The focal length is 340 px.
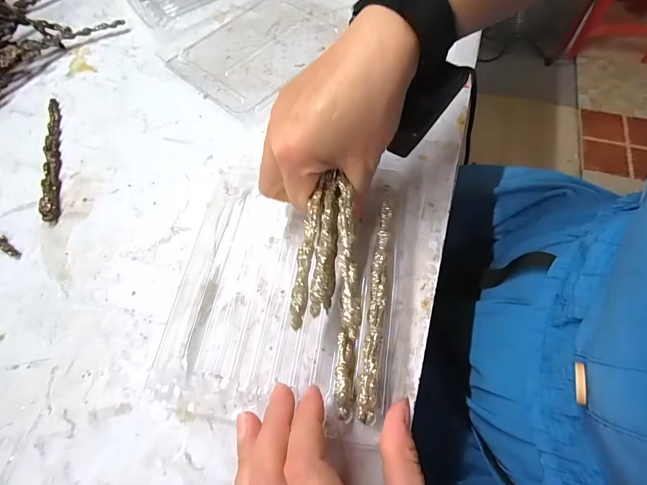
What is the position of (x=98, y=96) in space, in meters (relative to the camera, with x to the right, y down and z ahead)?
(-0.230, -0.150, 0.343)

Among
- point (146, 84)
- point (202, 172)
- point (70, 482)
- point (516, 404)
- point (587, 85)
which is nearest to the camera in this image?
point (70, 482)

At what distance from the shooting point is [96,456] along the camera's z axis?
0.655 ft

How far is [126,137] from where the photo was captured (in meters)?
0.314

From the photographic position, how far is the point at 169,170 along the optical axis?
0.964ft

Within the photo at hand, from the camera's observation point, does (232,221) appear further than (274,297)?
Yes

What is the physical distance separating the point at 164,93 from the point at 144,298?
21.5 cm

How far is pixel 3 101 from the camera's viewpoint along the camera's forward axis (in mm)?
347

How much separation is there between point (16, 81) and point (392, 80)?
1.368 ft

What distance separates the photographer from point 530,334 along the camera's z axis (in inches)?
10.03

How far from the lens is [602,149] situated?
3.830 feet

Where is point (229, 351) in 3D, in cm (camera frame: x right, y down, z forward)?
(-6.2, 7.3, 22.3)

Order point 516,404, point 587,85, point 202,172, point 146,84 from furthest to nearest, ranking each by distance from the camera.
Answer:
point 587,85 > point 146,84 > point 202,172 > point 516,404

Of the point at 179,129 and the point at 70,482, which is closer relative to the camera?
the point at 70,482

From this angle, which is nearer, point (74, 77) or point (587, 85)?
point (74, 77)

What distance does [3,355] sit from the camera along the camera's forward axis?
0.230 m

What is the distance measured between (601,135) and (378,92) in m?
1.432

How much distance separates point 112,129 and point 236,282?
0.682 ft

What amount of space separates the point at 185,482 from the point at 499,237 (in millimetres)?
356

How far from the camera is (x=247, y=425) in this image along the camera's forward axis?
0.173 meters

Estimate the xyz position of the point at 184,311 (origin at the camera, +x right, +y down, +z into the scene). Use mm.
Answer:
(-98, 49, 236)

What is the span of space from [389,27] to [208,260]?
0.190 metres

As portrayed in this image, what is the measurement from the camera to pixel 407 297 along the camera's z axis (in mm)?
232
